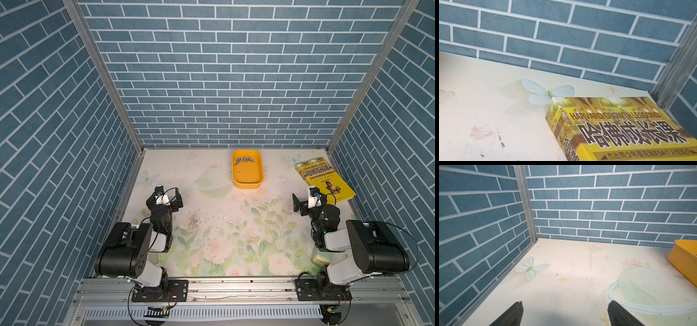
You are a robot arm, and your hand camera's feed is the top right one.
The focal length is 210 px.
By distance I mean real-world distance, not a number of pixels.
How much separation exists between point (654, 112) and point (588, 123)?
0.405 feet

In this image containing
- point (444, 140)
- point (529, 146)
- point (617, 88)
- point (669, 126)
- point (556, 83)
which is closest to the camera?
point (444, 140)

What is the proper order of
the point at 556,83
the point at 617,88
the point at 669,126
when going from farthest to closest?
the point at 617,88
the point at 556,83
the point at 669,126

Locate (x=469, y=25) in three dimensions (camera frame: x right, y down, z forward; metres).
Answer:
(-0.214, -0.115, 0.446)

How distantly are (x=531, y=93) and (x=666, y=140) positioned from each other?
0.680 feet

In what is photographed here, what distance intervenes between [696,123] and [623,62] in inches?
6.63

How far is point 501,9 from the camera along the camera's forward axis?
44.2cm

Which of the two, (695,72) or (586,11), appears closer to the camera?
(586,11)

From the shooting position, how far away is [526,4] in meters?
0.446

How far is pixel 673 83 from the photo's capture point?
530mm

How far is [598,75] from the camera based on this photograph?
0.536 metres

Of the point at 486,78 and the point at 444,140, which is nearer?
the point at 444,140

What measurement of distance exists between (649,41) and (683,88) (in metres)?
0.113

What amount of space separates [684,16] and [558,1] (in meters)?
0.237

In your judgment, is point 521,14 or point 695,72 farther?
point 695,72

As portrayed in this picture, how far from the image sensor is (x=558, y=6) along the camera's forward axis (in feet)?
1.497

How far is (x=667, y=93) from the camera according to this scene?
54.3cm

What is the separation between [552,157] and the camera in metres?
0.277

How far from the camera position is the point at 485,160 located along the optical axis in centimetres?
23.3

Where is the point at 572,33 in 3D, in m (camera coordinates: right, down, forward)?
(0.004, -0.091, 0.484)

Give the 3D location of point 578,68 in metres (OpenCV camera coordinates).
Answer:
(0.019, -0.024, 0.522)

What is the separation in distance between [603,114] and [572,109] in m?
0.043

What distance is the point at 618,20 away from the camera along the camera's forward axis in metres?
0.484
